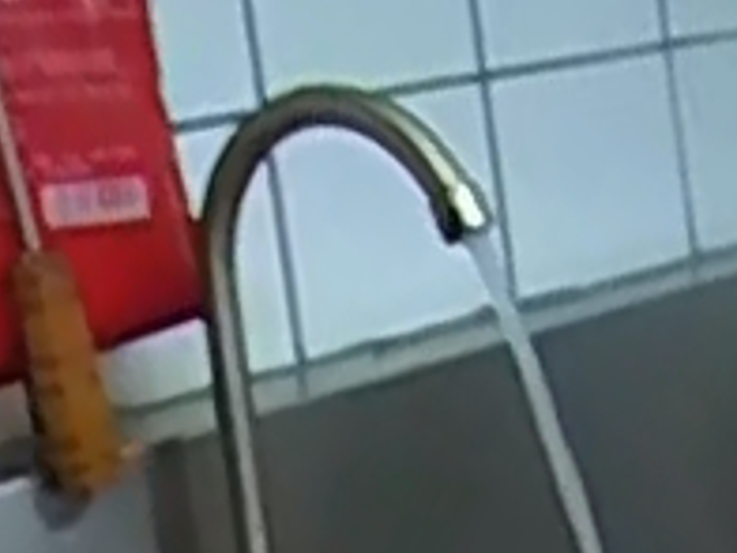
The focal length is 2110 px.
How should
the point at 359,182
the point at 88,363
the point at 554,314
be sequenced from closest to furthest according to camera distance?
1. the point at 88,363
2. the point at 359,182
3. the point at 554,314

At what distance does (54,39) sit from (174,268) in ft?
0.354

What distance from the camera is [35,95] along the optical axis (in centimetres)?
85.3

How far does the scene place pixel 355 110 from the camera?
80.0 centimetres

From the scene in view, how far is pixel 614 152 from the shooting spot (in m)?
1.080

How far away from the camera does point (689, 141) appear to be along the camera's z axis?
44.31 inches

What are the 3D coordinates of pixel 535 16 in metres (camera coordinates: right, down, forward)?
(0.086, -0.134, 1.080)

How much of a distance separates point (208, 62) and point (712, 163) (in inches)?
11.36

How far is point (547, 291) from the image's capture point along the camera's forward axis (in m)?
1.077

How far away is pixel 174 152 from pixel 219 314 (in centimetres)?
7.1

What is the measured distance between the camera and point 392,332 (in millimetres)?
1000

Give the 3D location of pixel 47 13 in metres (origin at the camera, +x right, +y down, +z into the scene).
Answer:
(-0.128, -0.105, 0.855)

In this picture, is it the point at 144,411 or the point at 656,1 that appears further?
the point at 656,1

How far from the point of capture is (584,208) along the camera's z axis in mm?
1084

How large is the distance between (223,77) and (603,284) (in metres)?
0.229

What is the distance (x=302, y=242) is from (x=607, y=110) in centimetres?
20.3

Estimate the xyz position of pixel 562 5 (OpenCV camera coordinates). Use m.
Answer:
(0.101, -0.142, 1.098)

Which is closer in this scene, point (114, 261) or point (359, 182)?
point (114, 261)

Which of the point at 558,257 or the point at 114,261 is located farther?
the point at 558,257

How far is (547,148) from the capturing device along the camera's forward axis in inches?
41.78

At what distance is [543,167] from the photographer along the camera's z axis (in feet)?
3.485

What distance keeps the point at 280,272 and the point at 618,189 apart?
199 mm

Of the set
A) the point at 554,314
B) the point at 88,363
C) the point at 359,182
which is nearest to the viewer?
the point at 88,363
